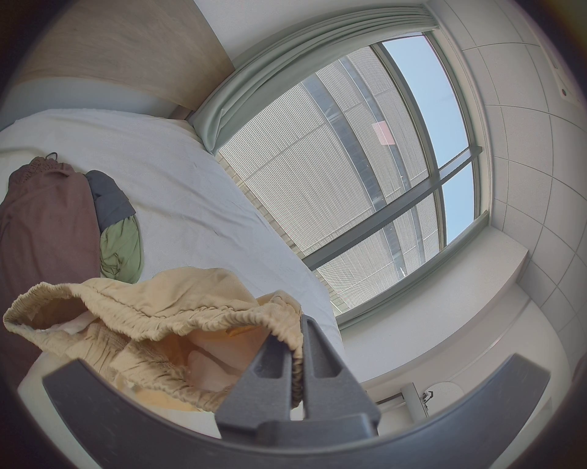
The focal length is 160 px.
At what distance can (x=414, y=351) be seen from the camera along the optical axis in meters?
1.184

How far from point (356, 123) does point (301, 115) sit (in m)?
0.450

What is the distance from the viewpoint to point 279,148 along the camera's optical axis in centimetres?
108.7

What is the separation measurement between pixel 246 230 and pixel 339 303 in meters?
1.578

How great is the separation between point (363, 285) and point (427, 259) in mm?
1008

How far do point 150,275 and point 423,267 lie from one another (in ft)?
7.768

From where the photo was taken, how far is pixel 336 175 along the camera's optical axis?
124.5 cm

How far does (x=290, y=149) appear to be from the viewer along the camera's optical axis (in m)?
1.105

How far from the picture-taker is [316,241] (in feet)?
5.031

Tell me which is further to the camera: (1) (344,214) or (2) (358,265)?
(2) (358,265)

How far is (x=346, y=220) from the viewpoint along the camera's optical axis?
57.42 inches

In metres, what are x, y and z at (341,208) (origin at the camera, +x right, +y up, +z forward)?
(0.441, 0.238, 1.398)

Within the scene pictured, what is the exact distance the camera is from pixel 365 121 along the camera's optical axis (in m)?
1.041

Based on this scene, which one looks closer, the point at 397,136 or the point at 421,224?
the point at 397,136

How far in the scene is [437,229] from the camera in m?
1.551

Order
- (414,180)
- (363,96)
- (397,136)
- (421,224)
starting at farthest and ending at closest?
(421,224), (414,180), (397,136), (363,96)

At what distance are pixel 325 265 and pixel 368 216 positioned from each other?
0.655 metres

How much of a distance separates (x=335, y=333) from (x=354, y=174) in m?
1.311

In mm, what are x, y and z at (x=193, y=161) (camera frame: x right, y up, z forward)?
(-505, 372, 677)

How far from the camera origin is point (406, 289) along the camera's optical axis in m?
1.659

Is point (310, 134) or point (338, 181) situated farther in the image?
point (338, 181)

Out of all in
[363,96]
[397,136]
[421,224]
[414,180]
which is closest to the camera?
[363,96]

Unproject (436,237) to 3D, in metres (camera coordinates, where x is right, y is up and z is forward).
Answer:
(1.846, -0.030, 1.603)
